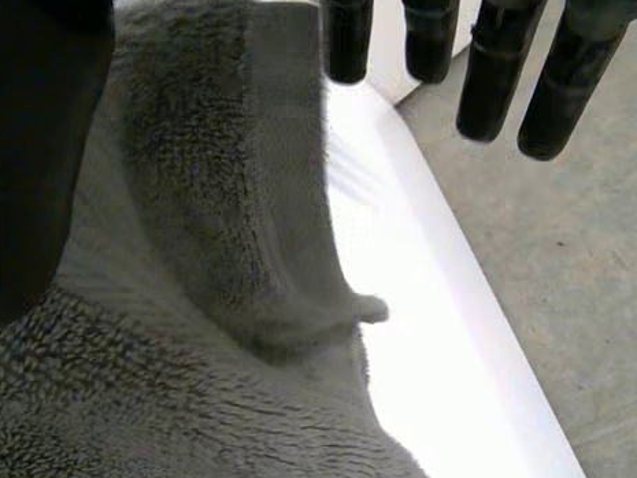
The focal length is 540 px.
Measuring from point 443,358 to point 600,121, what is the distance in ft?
1.372

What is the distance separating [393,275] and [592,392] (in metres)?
0.293

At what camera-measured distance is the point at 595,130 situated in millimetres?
667

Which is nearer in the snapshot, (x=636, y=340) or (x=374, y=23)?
(x=636, y=340)

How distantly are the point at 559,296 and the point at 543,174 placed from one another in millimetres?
165

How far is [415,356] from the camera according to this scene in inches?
15.58

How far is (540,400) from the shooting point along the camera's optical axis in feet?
1.870

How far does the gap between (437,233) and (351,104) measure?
191mm

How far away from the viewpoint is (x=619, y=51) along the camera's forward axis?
682mm

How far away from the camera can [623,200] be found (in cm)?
61.6

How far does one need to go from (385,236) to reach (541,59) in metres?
0.440

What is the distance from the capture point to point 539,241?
666 millimetres

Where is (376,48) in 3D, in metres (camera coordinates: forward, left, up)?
(0.797, -0.084, 0.276)

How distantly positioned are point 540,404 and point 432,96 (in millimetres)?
504

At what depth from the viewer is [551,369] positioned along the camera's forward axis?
60.4 cm

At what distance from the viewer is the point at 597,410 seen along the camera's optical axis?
0.559 meters

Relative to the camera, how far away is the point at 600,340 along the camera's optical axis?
58.1 cm

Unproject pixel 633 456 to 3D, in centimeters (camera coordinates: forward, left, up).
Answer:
(52.4, -31.7, -21.9)

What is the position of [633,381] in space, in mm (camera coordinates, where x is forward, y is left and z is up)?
(547, -328, -148)
